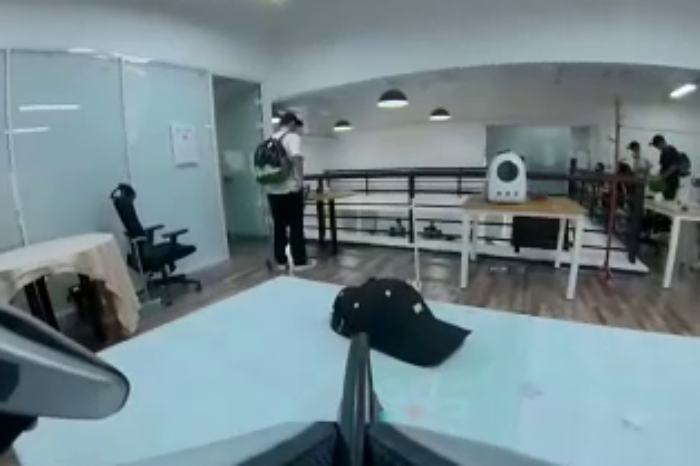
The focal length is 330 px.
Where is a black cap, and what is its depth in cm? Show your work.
Pixel: (397, 322)
Opposite edges: (385, 352), (413, 289)
Size in pixels = √((413 - 385)² + (352 - 289)²) = 69 px
True size ≈ 12.6 cm
Distance = focal length · true size / size in pixels = 330 · 12.6 / 69 = 60.3 cm
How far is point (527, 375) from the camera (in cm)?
49.3
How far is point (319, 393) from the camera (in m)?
0.481
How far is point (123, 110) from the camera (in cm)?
270.0
